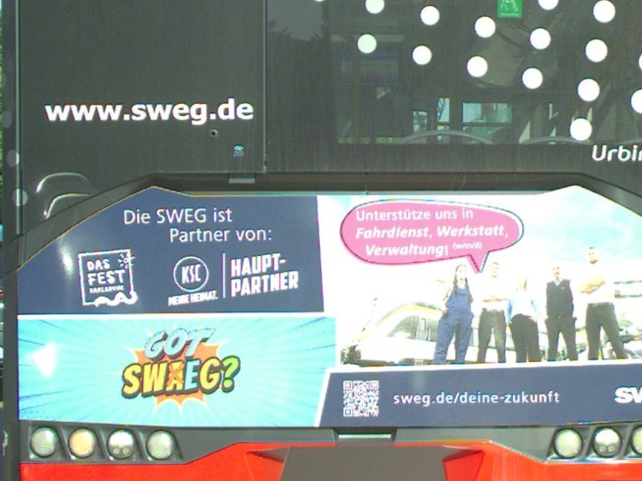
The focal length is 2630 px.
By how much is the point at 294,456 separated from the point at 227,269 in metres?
0.68

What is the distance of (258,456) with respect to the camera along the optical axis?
911 centimetres

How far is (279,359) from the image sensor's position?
906 centimetres

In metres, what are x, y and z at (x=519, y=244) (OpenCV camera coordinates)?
(0.68, 0.02, 9.03)

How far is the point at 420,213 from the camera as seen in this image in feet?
30.4

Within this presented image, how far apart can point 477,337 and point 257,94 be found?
1123mm

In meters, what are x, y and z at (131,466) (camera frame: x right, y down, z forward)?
(-0.65, 0.78, 9.15)

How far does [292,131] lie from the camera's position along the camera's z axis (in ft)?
29.7

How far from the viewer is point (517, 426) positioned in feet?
29.7

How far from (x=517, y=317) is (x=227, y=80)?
1.28 m

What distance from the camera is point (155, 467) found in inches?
365

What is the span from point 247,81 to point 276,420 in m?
1.17

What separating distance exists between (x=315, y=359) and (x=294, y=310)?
0.19m

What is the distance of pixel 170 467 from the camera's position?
9.10 metres

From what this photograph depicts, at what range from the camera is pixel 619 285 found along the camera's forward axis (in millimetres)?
9094

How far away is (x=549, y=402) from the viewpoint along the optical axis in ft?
29.7

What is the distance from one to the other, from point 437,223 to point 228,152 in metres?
0.85

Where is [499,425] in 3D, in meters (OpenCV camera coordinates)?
(0.61, 0.63, 9.03)
